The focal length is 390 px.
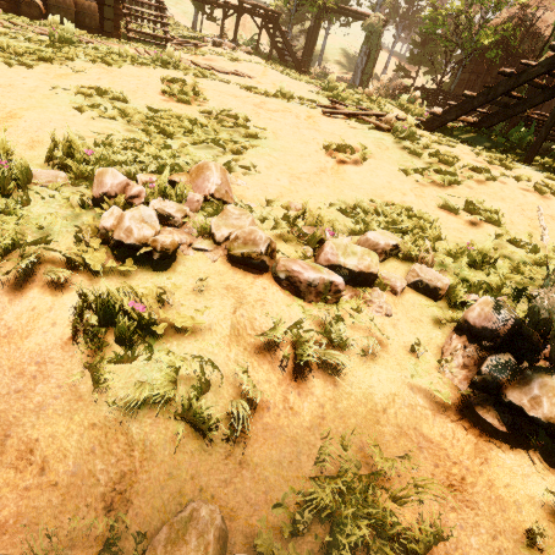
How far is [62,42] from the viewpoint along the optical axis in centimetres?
798

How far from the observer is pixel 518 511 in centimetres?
247

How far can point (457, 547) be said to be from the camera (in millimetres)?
2333

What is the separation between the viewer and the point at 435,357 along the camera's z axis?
3.37 metres

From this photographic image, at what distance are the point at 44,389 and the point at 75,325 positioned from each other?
0.46 meters

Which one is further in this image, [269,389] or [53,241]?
[53,241]

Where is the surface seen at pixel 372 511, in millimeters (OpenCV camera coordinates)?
(574, 1437, 2377)

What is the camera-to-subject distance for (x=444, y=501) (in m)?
2.49

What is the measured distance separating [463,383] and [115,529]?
2.62m

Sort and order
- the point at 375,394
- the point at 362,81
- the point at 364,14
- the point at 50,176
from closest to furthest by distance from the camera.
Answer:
the point at 375,394
the point at 50,176
the point at 364,14
the point at 362,81

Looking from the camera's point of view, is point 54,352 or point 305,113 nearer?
point 54,352

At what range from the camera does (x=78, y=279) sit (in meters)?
2.94

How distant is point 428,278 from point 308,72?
22426mm

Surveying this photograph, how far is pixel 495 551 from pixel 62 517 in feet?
8.13

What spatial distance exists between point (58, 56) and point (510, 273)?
815 centimetres

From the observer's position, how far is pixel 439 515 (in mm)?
2379

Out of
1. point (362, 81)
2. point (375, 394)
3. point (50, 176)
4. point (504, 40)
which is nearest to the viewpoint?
point (375, 394)

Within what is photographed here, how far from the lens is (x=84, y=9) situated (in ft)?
39.2

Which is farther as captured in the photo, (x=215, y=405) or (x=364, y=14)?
(x=364, y=14)

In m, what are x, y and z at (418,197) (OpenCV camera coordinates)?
(1.89, -1.08, 5.50)

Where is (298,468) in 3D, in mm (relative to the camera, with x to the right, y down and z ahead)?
(134, 1262, 2534)

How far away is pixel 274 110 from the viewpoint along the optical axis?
741 cm

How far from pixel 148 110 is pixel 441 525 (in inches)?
242
